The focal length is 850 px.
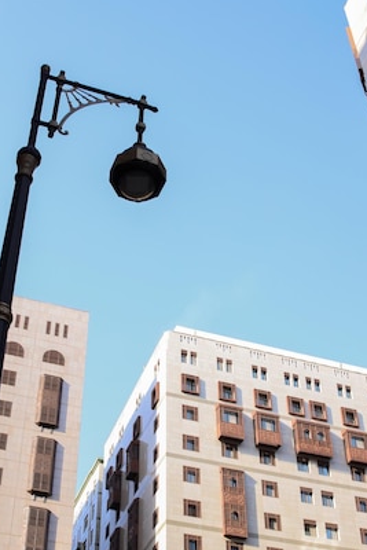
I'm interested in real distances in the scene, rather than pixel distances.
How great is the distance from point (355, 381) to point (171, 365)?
16.1 metres

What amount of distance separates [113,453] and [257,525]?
2002 centimetres

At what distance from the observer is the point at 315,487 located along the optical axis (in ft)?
207

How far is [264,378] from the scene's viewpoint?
6747cm

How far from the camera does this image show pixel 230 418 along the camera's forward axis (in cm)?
6393

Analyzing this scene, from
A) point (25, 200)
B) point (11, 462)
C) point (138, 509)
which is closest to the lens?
point (25, 200)

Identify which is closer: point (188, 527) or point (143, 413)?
point (188, 527)

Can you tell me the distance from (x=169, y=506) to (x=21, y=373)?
45.8 ft

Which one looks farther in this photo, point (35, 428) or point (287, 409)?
point (287, 409)

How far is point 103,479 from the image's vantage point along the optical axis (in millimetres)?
77407

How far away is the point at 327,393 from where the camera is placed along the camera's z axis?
68.6 meters

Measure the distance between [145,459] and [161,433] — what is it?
365 cm

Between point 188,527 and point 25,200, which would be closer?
point 25,200

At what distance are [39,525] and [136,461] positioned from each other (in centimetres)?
1686

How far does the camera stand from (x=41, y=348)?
58607 millimetres

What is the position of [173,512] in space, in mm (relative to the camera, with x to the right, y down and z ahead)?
(-659, 16555, 58184)

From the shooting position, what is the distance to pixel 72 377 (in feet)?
190

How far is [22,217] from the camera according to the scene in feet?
25.0

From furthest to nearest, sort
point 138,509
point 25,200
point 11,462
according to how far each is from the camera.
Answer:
1. point 138,509
2. point 11,462
3. point 25,200

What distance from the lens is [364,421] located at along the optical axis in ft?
224

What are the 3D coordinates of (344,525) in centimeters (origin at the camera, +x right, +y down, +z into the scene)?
(1185, 1845, 6161)

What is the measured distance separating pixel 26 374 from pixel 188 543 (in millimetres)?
16033

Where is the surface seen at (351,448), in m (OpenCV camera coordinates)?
(13.08, 13.56, 65.70)
